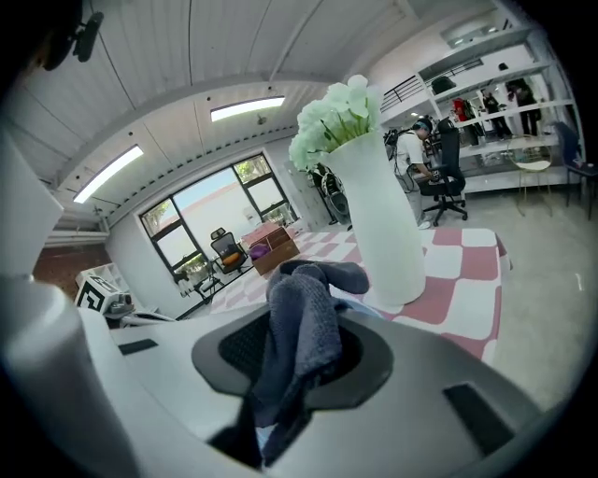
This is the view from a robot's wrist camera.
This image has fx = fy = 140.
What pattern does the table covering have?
Pink and white checks
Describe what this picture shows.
A gripper holds a dark grey cloth near a white vase of pale flowers on a checkered table, in a bright room with office chairs, shelves and a person sitting in the background.
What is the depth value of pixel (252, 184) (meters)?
~3.5 m
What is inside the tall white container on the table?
Pale green-white flowers
